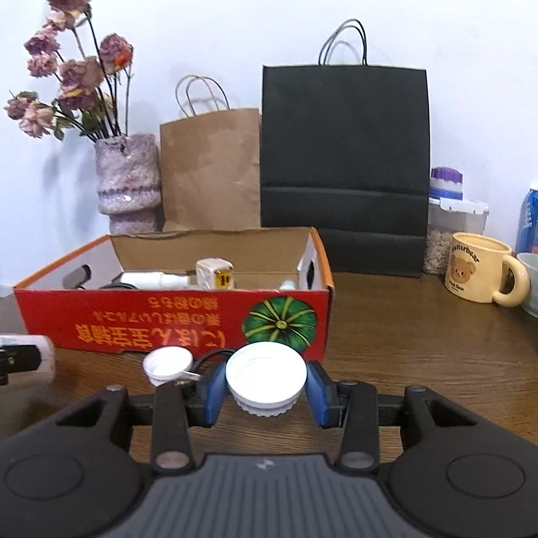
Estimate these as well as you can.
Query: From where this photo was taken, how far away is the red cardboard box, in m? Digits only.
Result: 0.253
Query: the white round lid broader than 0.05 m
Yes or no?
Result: no
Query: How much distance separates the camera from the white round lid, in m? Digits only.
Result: 0.127
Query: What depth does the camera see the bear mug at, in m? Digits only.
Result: 0.345
